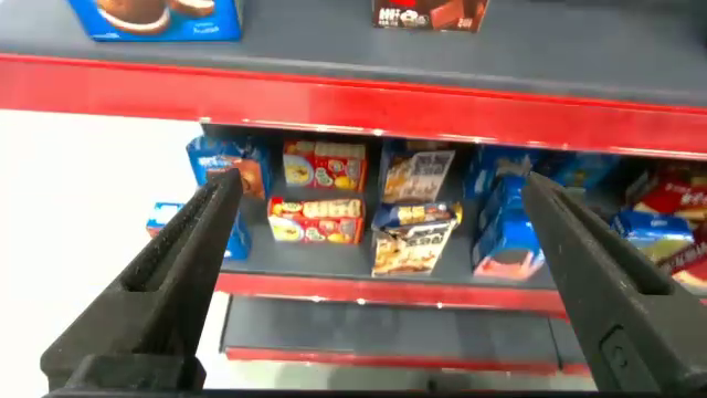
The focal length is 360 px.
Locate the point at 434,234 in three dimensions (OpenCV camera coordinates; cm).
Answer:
(12.0, 4.9, 53.0)

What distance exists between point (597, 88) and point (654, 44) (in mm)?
98

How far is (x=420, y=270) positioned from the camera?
2.017 feet

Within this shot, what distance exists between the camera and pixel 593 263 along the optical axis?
0.090m

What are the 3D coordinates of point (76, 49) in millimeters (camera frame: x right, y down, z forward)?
(-207, -113, 262)

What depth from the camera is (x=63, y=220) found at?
3.763 ft

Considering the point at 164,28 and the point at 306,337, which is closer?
the point at 164,28

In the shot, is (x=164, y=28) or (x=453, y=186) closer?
(x=164, y=28)

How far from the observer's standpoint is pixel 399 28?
1.005 ft

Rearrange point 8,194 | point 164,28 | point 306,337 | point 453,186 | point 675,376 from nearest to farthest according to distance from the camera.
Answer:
point 675,376
point 164,28
point 453,186
point 306,337
point 8,194

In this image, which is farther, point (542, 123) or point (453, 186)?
point (453, 186)

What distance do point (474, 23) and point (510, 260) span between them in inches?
15.84

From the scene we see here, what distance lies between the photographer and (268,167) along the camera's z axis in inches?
26.38

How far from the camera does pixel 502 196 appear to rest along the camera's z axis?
1.962ft

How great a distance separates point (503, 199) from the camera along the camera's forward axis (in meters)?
0.589

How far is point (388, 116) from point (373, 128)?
0.015 m

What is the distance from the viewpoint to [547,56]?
0.292 m

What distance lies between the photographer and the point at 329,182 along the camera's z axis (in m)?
0.694

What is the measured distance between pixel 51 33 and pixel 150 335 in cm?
31.2

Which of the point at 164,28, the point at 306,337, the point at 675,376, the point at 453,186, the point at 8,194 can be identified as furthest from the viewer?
the point at 8,194

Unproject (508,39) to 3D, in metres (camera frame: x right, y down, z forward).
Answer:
(0.133, -0.139, 0.304)

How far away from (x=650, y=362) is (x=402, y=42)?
10.96 inches

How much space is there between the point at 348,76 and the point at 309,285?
0.427 metres
